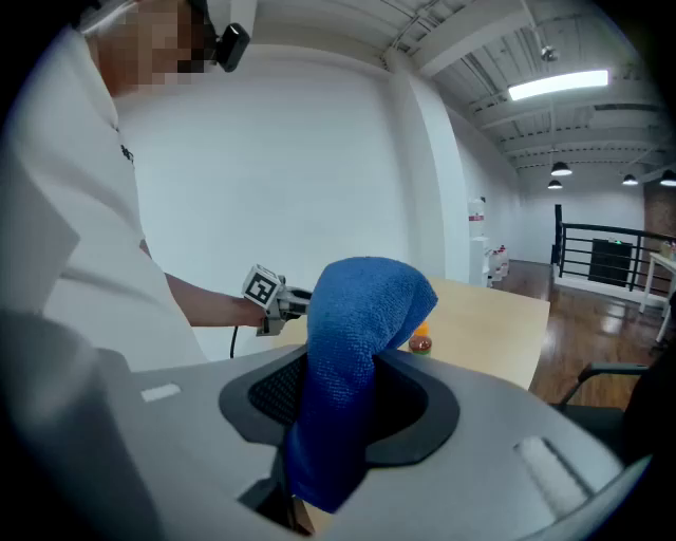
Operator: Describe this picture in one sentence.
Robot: A gripper holds up a blue cloth near a light wood table, while a person in a white shirt stands to the left in a white-walled room.
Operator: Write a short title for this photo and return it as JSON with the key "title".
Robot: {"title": "Gripper Holding a Blue Cloth"}
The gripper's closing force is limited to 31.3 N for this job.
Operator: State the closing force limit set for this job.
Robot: 31.3 N
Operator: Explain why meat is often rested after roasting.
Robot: Resting lets the juices settle back through the meat, so less runs out when it is carved.
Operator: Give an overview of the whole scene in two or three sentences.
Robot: A grey and black gripper in the foreground holds a blue cloth in front of a light wood tabletop. On the left, a person in a white shirt, whose face is pixelated, has a device with a black-and-white square marker at their hand. Behind them is a large white-walled room with a dark wood floor, hanging lamps and a black railing.
Operator: Based on this photo, what's the distance between the point at (465,246) and the blue cloth at (354,349) (centimetres)? A rough figure will do. Don't use digits.
Robot: two hundred one centimetres
